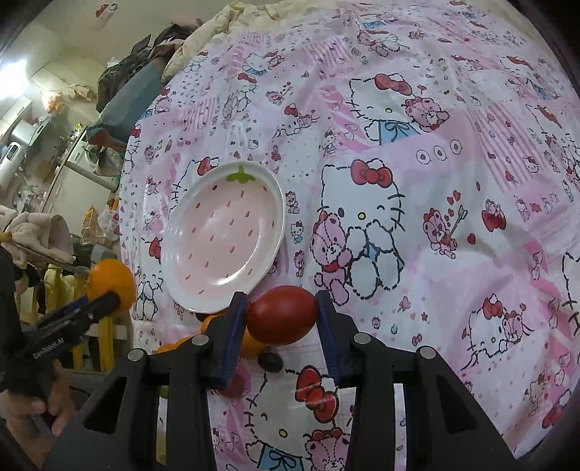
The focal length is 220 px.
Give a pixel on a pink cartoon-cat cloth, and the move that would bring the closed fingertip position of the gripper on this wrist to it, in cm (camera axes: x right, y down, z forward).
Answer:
[435, 217], offset (14.2, -5.8, 4.2)

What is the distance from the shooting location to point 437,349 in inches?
5.03

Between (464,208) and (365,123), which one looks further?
(365,123)

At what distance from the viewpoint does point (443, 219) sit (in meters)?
0.167

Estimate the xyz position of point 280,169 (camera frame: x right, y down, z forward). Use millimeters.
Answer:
(-1, -91, 272)

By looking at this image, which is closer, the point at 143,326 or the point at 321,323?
the point at 321,323

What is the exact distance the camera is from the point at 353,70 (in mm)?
261

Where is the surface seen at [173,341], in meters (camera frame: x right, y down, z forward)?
(-0.149, 0.138, 0.262)

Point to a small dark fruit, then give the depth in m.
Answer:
(270, 361), 0.186 m

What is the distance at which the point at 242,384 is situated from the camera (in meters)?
0.203

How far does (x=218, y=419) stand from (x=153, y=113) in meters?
0.618

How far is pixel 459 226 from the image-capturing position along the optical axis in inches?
6.10

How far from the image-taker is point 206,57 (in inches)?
19.30

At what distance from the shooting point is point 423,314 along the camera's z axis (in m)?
0.148

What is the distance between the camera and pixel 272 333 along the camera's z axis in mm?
100

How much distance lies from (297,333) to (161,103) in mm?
599

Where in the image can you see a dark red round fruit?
(283, 314)

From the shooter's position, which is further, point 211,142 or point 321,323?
point 211,142

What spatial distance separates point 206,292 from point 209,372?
20.7 centimetres

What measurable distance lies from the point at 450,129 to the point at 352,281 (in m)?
0.196
